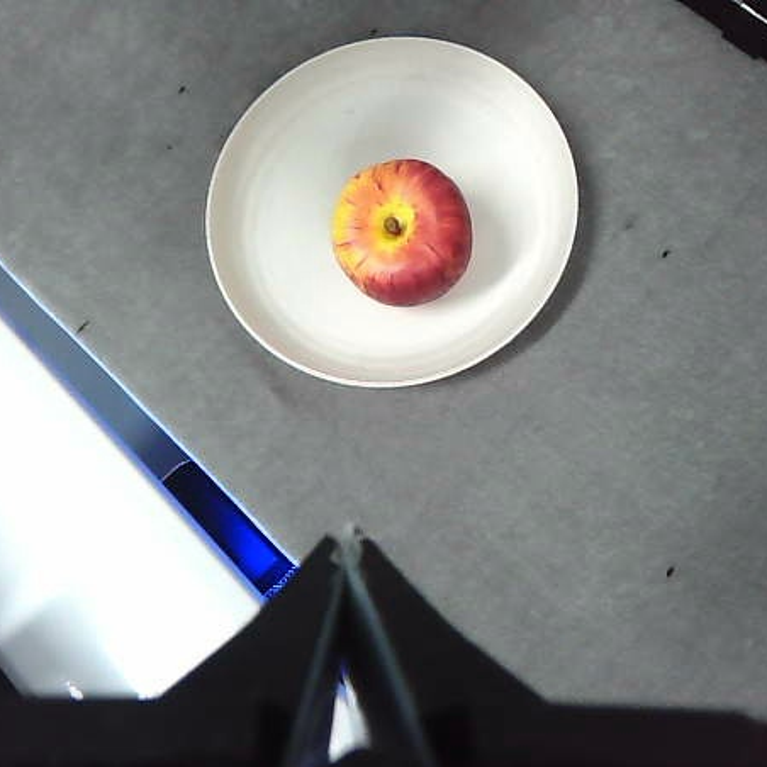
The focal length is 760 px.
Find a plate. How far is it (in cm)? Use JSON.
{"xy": [396, 97], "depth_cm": 43.9}
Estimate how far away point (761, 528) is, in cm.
37.5
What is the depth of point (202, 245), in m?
0.449
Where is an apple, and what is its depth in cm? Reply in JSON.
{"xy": [403, 229], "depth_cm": 37.2}
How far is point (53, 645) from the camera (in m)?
0.402
